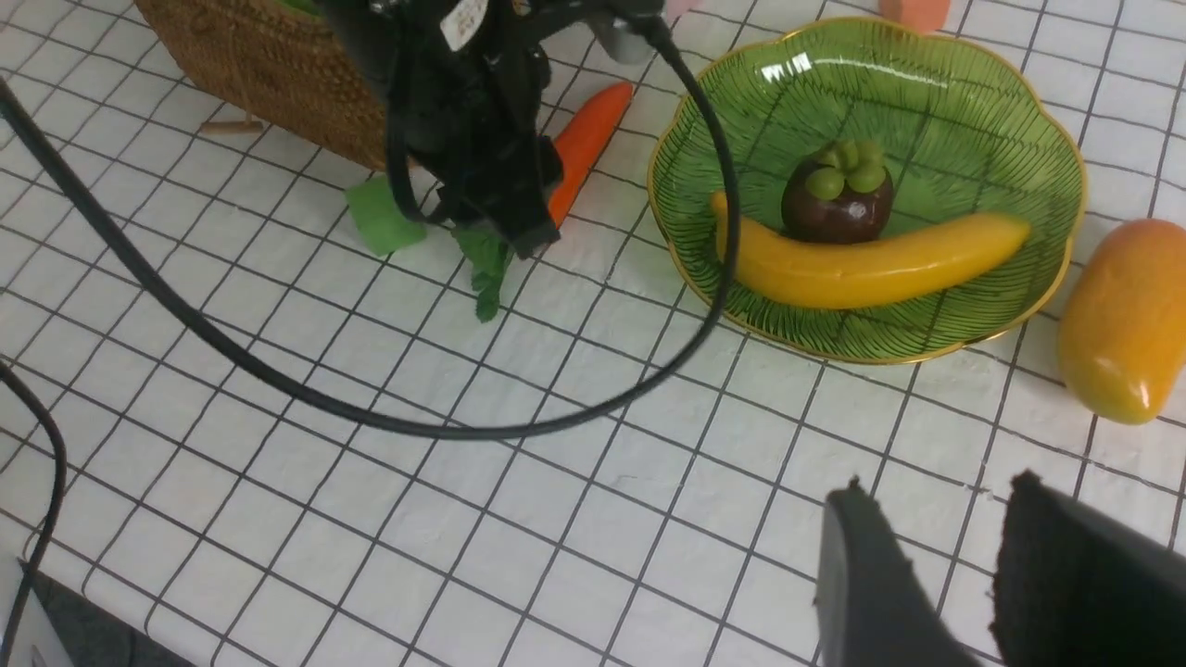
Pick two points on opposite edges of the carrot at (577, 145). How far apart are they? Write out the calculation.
Physical size ≈ 2.9 cm
Edges: (559, 135), (598, 157)
Apparent size = √((598 - 559)² + (157 - 135)²) = 45 px
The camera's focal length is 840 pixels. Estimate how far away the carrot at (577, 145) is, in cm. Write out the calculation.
Depth = focal length × physical size / apparent size = 840 × 2.9 / 45 = 54.1 cm
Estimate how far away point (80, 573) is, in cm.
48.2
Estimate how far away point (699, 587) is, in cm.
44.4
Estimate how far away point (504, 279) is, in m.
0.54
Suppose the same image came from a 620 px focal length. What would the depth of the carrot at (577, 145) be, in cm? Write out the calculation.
Depth = focal length × physical size / apparent size = 620 × 2.9 / 45 = 40.0 cm
